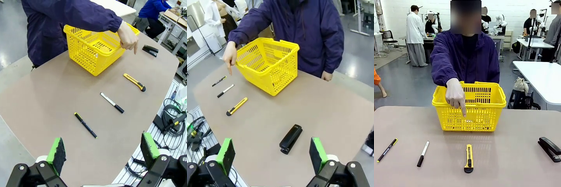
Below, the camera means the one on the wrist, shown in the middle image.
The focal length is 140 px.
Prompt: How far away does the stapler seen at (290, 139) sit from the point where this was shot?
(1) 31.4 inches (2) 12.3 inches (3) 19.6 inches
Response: 3

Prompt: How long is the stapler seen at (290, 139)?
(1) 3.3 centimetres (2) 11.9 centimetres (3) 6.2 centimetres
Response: 2

